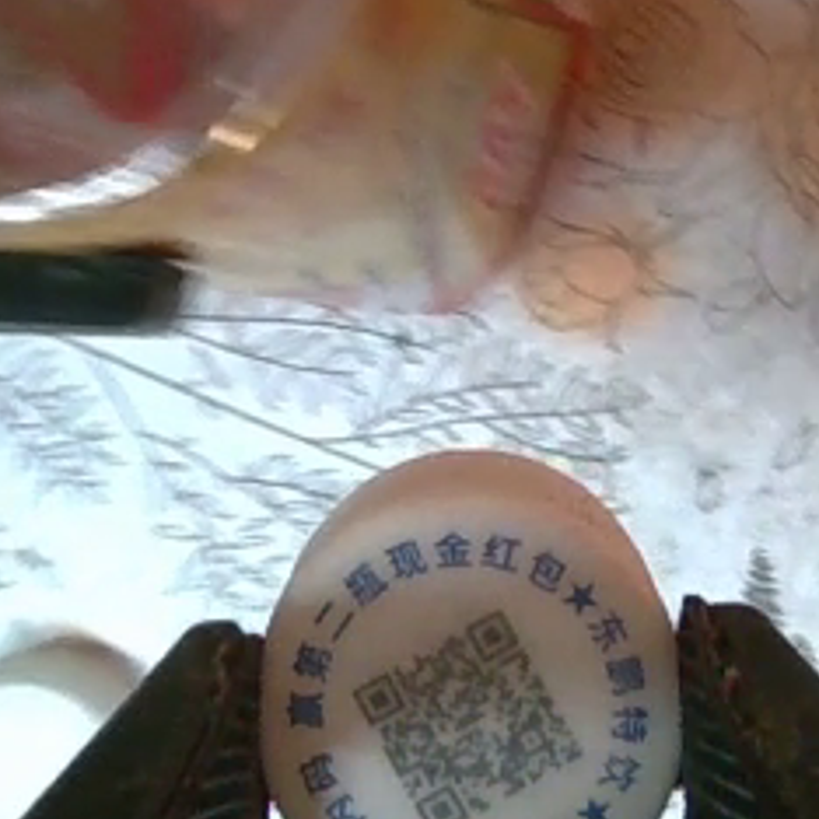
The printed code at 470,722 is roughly 1cm across.
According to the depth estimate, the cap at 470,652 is 9cm from the camera.
